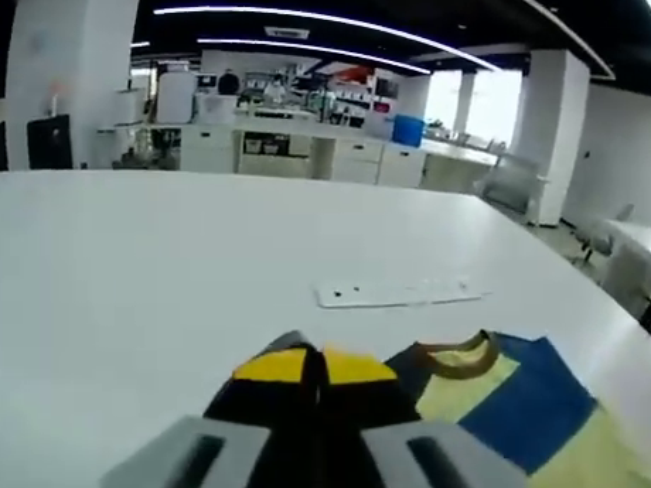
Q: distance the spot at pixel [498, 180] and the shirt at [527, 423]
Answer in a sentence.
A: As the crow flies, the spot at pixel [498, 180] to the shirt at [527, 423] is 283.0 cm.
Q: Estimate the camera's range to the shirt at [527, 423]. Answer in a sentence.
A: The shirt at [527, 423] lies at roughly 23.2 cm from the camera.
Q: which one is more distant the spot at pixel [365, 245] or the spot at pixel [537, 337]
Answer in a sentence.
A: Of the spot at pixel [365, 245] and the spot at pixel [537, 337], the camera is farther from the spot at pixel [365, 245].
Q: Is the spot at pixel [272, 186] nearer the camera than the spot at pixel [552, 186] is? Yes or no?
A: yes
